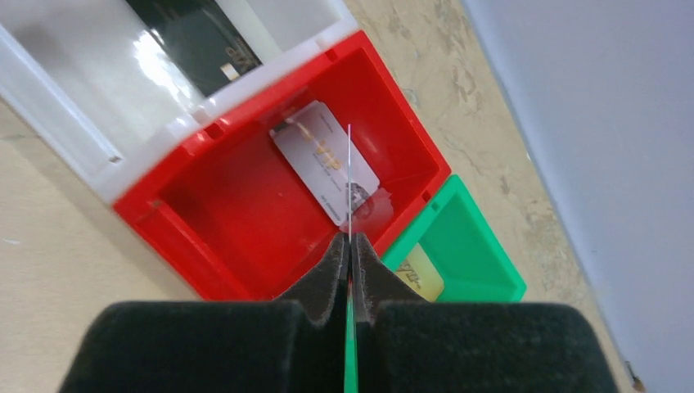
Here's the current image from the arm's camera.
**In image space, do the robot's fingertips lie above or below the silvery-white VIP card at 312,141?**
below

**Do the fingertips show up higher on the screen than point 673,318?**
yes

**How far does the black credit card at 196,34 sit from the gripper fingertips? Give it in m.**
~0.199 metres

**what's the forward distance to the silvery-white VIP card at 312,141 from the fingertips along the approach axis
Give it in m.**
~0.133 metres

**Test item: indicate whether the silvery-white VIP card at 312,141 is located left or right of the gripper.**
left

